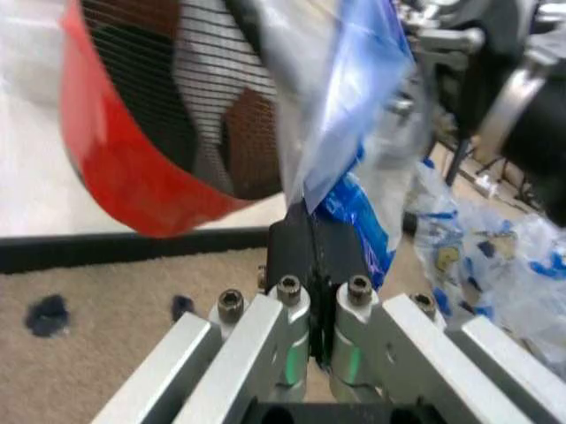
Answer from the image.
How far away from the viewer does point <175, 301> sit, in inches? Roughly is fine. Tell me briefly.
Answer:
The range from the camera to point <175, 301> is 21 inches.
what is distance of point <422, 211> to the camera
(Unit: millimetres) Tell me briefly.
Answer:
Point <422, 211> sits 1123 millimetres from the camera.
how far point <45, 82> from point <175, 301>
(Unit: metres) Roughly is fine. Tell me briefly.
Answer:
Between point <45, 82> and point <175, 301>, the distance is 0.31 metres.
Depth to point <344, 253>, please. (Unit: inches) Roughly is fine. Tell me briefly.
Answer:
In this image, the depth of point <344, 253> is roughly 4 inches.
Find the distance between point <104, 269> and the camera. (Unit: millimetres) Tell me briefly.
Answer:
From where the picture was taken, point <104, 269> is about 503 millimetres away.
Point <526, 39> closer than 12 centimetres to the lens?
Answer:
No
